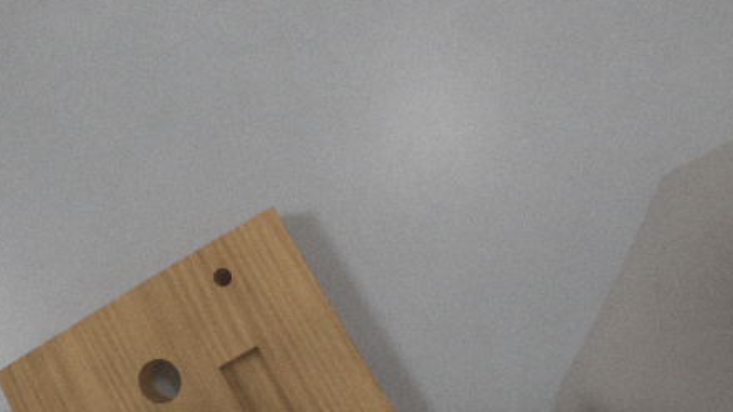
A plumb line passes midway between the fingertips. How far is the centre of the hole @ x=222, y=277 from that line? Approximately 0.04 m
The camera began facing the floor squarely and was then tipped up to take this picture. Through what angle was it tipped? Approximately 13°
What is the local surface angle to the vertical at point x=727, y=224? Approximately 0°
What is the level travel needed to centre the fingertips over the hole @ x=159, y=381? Approximately 0.03 m
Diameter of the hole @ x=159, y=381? Approximately 0.01 m
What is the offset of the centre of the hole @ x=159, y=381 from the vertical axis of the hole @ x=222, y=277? Approximately 0.03 m
